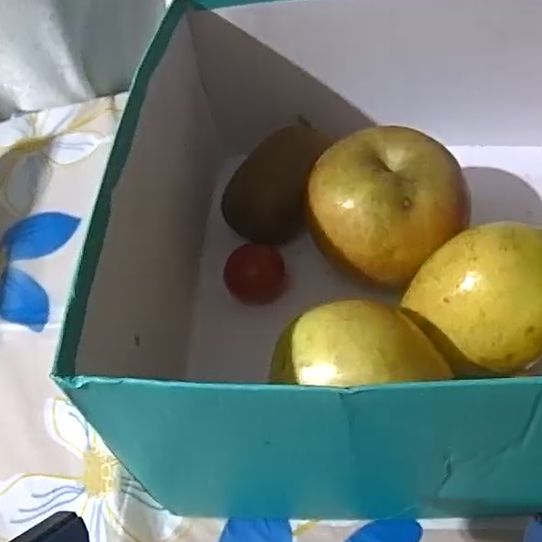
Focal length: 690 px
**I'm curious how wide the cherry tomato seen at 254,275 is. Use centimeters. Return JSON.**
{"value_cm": 2.7}

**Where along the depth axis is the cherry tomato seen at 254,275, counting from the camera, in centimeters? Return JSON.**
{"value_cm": 29.9}

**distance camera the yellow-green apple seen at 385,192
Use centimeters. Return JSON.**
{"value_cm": 26.3}

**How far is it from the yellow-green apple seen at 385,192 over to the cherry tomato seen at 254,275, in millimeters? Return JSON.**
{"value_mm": 71}

